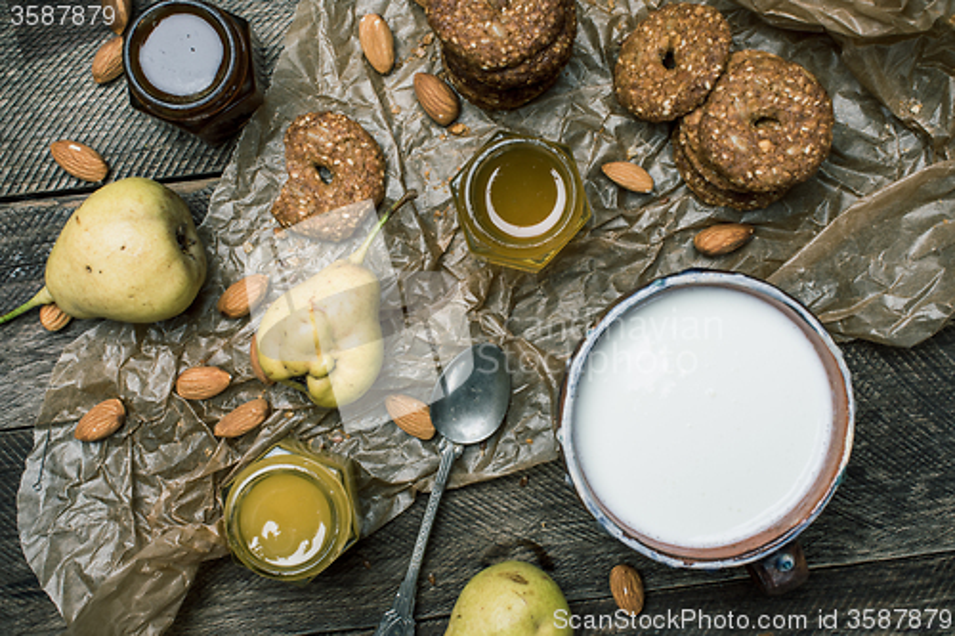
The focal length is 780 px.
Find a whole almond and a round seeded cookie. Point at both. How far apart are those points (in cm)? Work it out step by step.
Whole almond: pixel (377, 42), depth: about 33.3 cm
Round seeded cookie: pixel (766, 125), depth: about 30.7 cm
Difference in the image plane: about 16.1 cm
Depth difference = 33.3 - 30.7 = 2.6 cm
Distance = sqrt(difference in the image plane^2 + depth difference^2) = sqrt(16.1^2 + 2.6^2) = 16.3 cm
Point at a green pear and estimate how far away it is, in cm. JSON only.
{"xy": [327, 331], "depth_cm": 31.6}
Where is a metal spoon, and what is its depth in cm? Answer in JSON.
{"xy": [459, 424], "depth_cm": 33.3}
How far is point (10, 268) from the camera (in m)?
0.346
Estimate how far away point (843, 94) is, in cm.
32.5
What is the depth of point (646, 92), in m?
0.314
